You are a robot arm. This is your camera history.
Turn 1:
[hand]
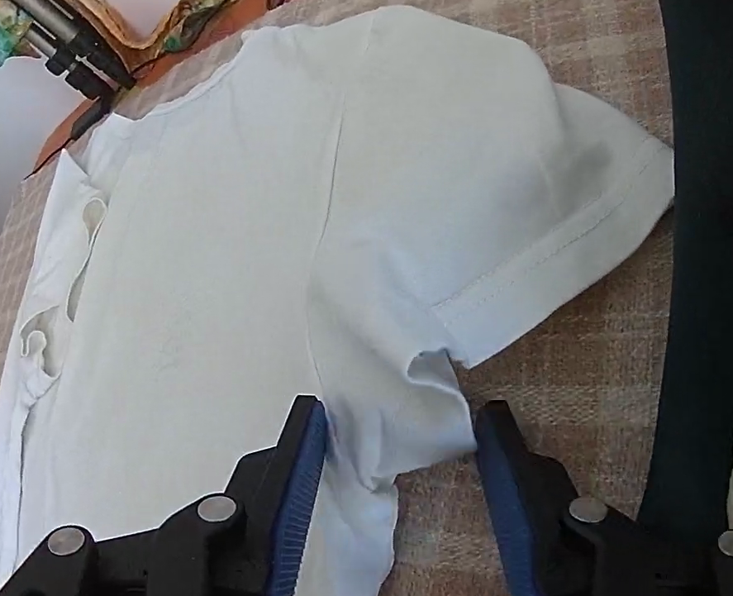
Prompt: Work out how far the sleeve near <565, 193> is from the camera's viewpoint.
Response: 12.5 centimeters

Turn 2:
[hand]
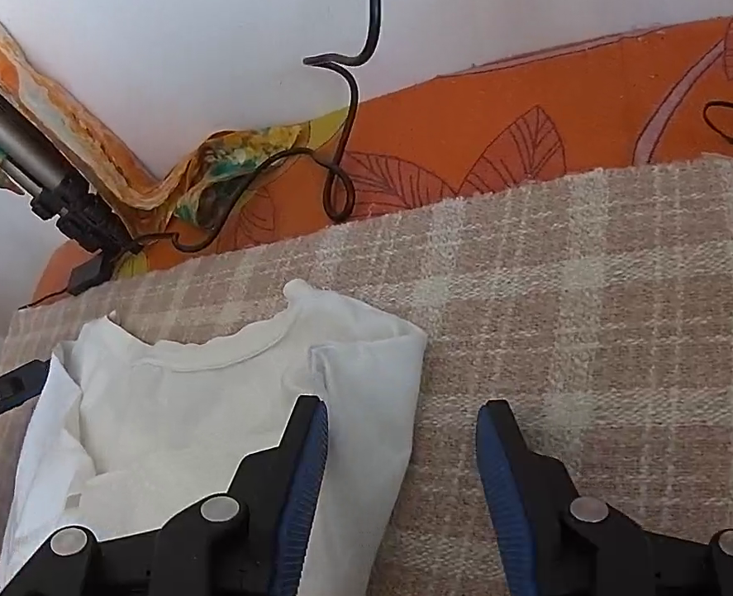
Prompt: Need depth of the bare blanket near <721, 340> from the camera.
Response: 9.7 centimeters

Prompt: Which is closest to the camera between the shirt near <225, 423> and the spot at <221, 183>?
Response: The shirt near <225, 423>

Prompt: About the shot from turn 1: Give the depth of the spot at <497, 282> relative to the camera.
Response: 12.4 centimeters

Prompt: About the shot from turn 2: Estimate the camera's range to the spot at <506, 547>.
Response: 8.0 centimeters

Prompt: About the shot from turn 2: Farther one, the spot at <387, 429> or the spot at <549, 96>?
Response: The spot at <549, 96>

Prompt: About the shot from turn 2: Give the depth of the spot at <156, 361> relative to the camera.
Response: 21.1 centimeters

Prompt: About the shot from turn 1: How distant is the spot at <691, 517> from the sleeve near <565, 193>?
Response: 8.5 centimeters

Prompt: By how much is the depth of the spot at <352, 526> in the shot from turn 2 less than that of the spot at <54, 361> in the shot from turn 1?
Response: 13.4 centimeters

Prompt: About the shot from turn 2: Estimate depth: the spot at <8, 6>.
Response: 21.0 centimeters

